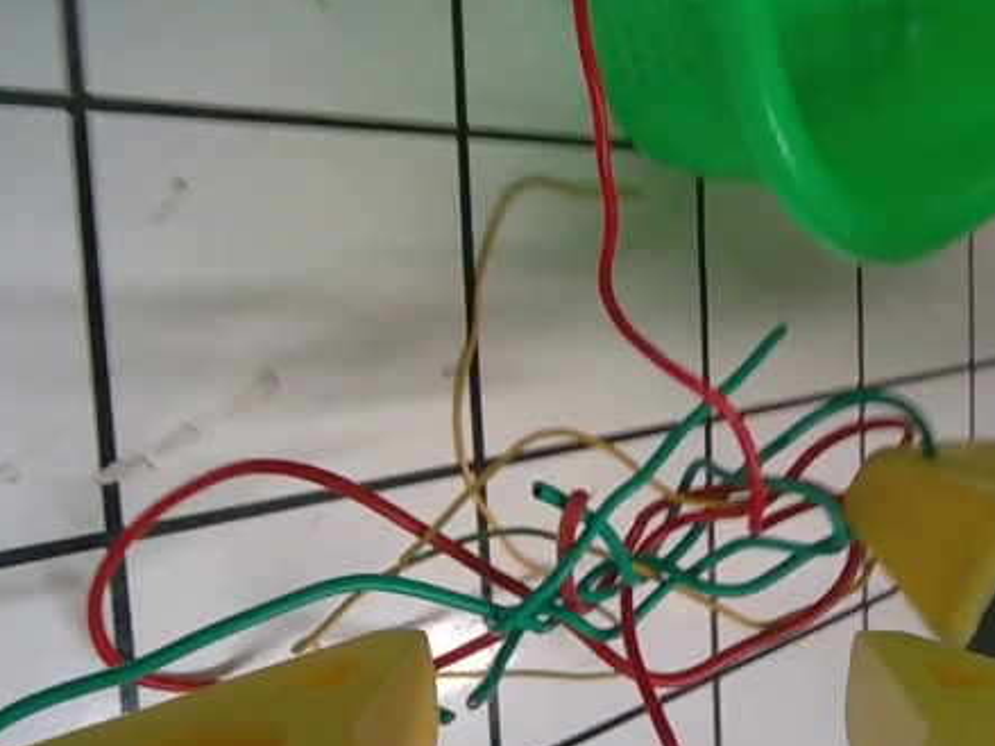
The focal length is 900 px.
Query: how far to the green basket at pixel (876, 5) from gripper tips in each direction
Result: right 10.6 centimetres, up 3.1 centimetres and forward 35.0 centimetres
